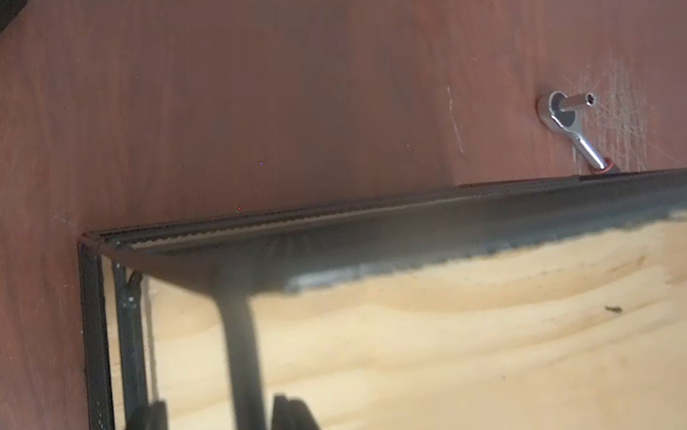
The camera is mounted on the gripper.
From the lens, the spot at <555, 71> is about 505 millimeters away.
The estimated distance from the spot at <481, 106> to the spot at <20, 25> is 371 millimeters.
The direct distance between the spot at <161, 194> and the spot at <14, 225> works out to 87 millimeters.
